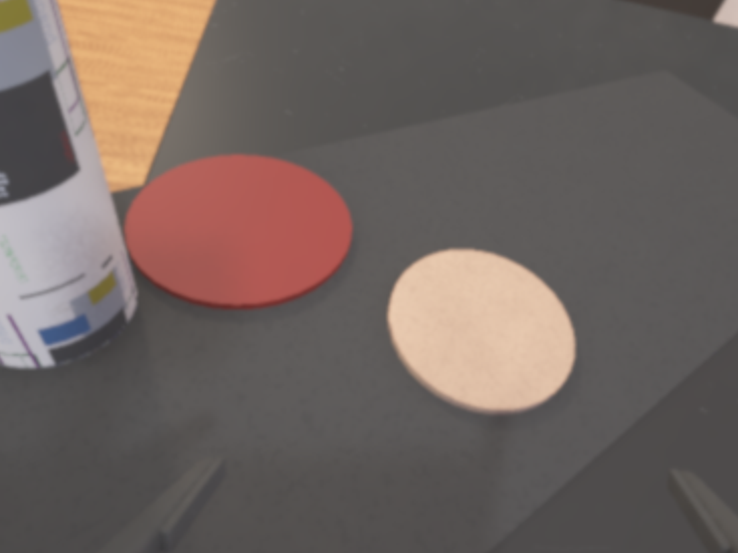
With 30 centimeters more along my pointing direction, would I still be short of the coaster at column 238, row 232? no
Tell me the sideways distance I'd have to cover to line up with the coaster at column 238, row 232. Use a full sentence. The lateral shift required before the jaws line up with the coaster at column 238, row 232 is 9.9 centimeters left.
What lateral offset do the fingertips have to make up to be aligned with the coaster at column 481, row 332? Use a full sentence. Laterally, the coaster at column 481, row 332 lies away from the gripper tips by 1.4 centimeters right.
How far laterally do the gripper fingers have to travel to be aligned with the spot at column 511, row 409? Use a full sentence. Taken left-right from the claw, the spot at column 511, row 409 is located 2.6 centimeters right.
